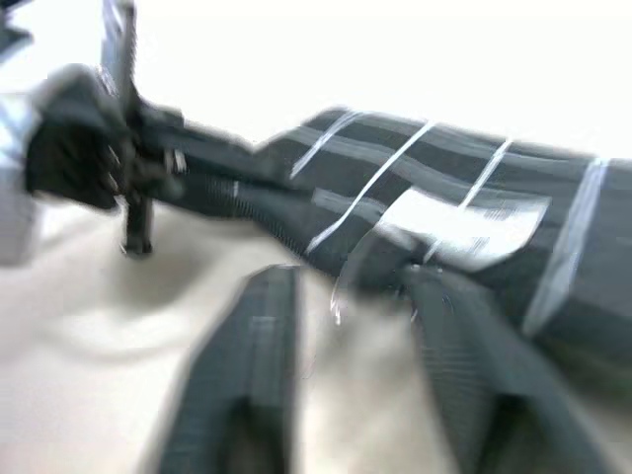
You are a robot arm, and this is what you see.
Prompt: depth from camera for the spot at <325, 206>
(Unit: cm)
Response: 17.0 cm

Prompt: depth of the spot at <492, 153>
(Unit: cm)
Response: 16.5 cm

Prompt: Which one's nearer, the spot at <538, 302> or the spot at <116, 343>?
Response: the spot at <538, 302>

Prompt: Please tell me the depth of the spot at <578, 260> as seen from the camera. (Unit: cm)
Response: 11.2 cm

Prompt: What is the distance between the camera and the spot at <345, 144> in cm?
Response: 20.2 cm

